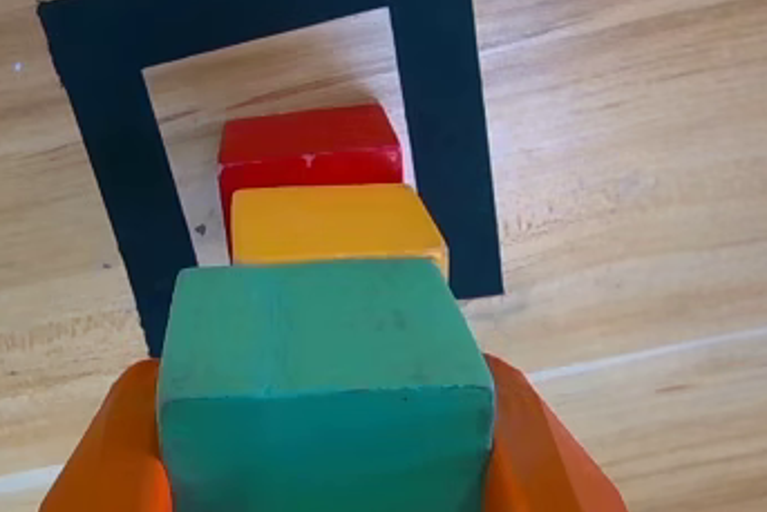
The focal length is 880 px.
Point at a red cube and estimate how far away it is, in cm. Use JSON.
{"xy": [307, 144], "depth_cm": 19.5}
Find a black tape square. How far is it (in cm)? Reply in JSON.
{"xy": [430, 63], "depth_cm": 21.8}
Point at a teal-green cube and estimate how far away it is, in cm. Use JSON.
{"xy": [323, 410], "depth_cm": 11.1}
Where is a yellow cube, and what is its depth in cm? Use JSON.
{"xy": [334, 222], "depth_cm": 16.2}
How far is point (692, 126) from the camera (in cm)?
22.5
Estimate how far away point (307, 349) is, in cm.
11.8
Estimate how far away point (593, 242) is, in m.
0.240
